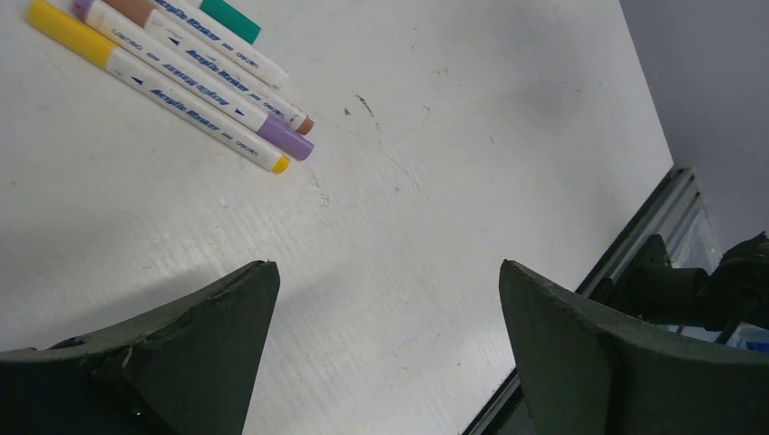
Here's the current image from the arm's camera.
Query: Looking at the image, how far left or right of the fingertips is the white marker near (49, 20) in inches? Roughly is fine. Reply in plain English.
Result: 6 inches to the left, approximately.
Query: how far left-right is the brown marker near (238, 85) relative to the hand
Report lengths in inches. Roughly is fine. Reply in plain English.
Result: 3 inches to the left to line up with the brown marker near (238, 85).
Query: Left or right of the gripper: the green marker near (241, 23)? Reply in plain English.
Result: My answer: left.
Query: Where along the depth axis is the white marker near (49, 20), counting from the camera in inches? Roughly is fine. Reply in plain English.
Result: 6 inches.
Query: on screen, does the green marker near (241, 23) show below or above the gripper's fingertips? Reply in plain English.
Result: In the camera image, the green marker near (241, 23) is above the gripper's fingertips.
